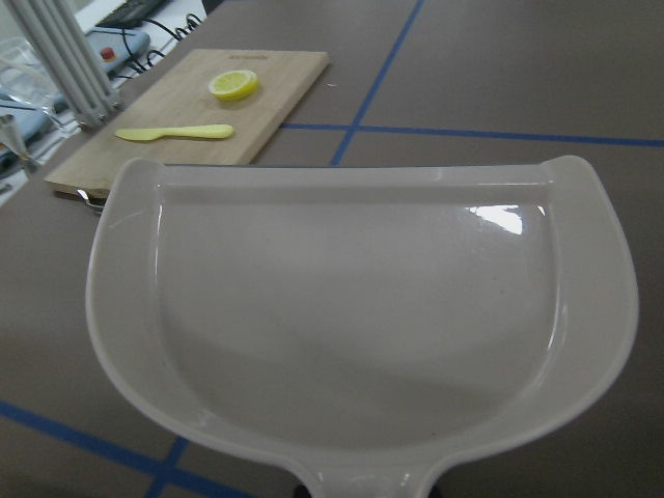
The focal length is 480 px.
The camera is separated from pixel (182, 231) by 9.8 in.
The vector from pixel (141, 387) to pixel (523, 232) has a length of 7.3 in.
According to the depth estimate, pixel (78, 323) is 17.2 in from the camera.
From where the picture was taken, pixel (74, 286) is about 18.6 in away.
